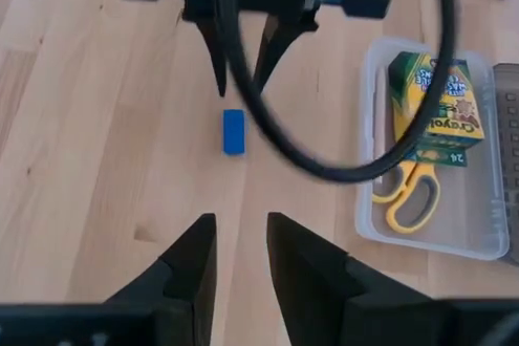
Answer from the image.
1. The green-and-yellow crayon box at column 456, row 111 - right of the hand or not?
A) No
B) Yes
B)
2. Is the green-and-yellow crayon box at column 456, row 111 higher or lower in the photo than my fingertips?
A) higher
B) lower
A)
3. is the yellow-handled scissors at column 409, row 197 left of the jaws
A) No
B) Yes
A)
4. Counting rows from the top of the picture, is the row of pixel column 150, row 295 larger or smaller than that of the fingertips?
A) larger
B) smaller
A)
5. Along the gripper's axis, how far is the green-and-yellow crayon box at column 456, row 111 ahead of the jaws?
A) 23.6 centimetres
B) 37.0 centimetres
A)
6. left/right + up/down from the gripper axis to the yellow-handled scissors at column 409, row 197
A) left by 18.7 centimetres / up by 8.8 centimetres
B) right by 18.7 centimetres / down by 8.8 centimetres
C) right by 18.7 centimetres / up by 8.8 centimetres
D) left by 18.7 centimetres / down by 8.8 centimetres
B)
